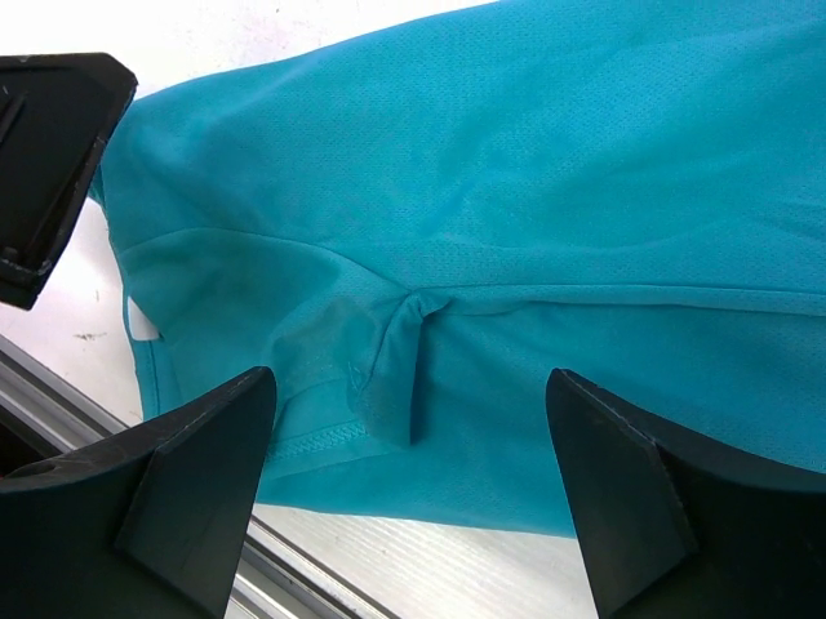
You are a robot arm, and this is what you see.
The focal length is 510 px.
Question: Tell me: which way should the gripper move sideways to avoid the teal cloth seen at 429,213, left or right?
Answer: Left.

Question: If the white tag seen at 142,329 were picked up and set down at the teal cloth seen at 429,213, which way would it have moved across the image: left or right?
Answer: Right.

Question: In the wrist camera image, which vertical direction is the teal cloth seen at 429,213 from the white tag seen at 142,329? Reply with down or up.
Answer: Up.

